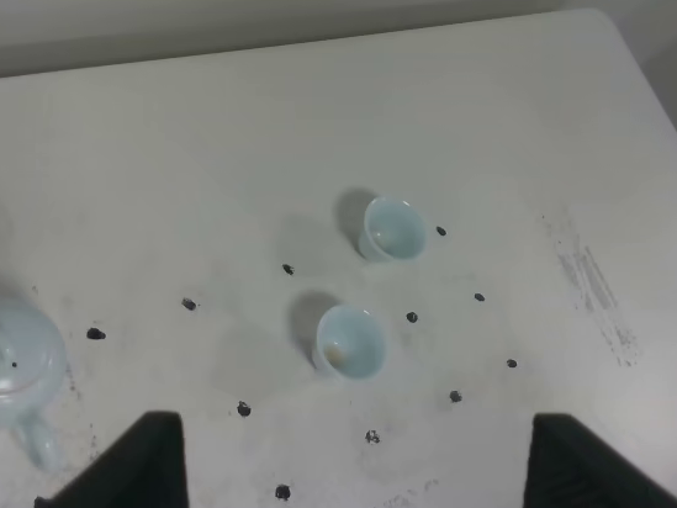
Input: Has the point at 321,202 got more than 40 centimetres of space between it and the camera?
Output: yes
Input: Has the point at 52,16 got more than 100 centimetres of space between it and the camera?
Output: no
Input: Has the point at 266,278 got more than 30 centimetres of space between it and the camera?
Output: yes
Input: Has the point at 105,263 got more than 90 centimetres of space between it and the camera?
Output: no
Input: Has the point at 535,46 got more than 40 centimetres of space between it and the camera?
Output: yes
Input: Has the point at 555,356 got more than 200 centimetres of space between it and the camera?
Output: no
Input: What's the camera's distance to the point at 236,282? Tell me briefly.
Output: Seen from the camera, the point at 236,282 lies at a depth of 55.2 centimetres.
